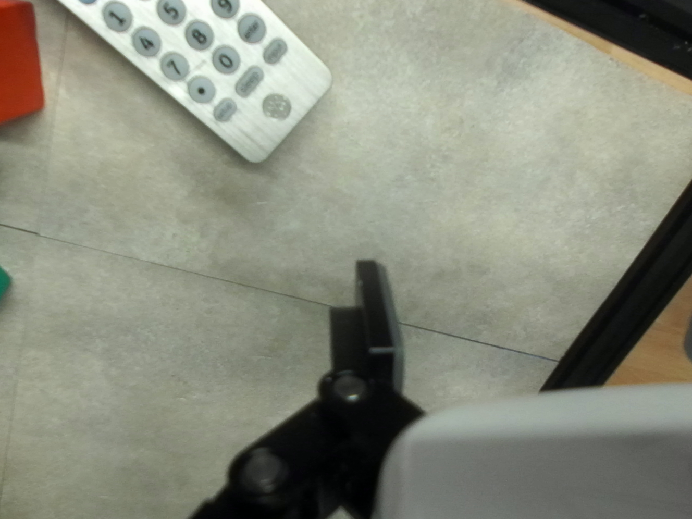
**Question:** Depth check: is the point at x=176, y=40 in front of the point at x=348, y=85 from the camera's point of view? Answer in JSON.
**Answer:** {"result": true}

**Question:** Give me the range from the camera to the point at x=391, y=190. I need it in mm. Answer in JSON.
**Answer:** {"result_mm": 266}

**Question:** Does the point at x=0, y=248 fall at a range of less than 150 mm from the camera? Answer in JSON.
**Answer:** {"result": false}

